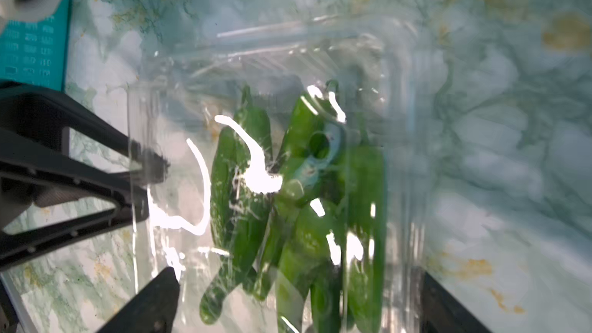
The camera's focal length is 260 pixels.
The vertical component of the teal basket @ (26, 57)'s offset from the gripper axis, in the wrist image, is 39 millimeters up.
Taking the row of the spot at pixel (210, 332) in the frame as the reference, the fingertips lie above it.
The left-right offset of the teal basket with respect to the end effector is 256 millimeters left.
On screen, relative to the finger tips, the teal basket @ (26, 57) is higher.
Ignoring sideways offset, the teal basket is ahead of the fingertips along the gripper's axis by 194 millimeters.
